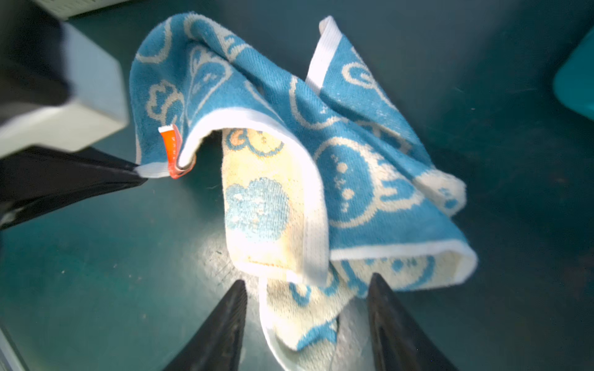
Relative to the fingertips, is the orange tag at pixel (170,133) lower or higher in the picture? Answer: Higher.
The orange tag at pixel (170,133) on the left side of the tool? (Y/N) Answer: Y.
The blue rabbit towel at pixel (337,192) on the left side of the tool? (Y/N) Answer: N.
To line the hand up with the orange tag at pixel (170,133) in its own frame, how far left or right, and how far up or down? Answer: 0.09 meters to the left / 0.04 meters up.
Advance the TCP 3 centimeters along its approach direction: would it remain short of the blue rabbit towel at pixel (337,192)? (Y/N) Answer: Y.
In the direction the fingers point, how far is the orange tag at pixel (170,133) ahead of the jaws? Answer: 0.09 meters.
